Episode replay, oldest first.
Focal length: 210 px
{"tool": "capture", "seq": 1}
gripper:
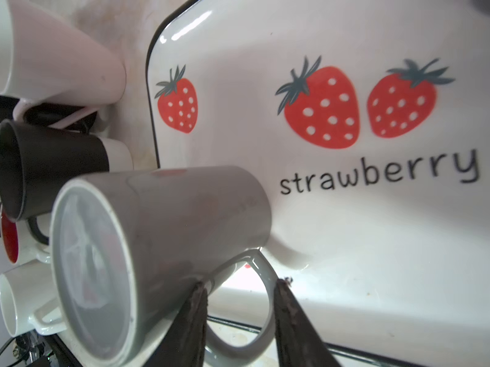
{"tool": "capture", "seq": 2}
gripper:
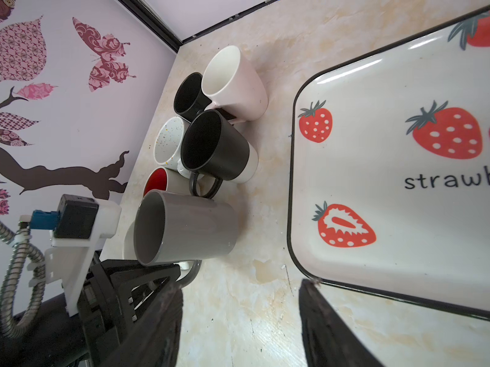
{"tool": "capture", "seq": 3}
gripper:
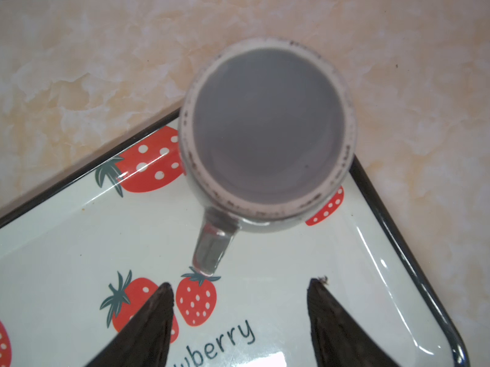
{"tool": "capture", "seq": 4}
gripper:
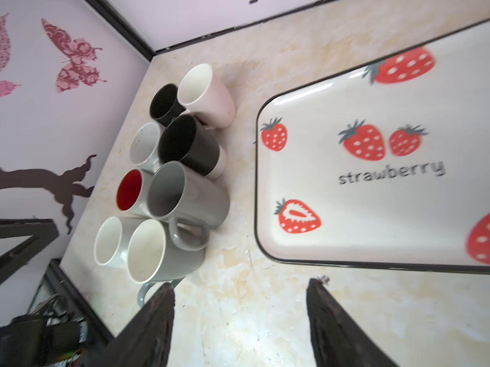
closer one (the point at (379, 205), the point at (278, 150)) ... The point at (379, 205)
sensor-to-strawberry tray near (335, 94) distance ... 33cm
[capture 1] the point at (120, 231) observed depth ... 7cm
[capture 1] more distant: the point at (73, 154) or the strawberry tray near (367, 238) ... The point at (73, 154)
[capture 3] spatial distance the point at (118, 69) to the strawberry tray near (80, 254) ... 15cm
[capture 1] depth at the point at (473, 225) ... 11cm
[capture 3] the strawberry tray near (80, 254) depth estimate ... 17cm
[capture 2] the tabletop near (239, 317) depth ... 30cm
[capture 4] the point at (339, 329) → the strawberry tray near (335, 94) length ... 33cm
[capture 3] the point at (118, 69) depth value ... 17cm
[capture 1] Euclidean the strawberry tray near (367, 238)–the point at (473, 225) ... 5cm
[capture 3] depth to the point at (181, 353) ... 16cm
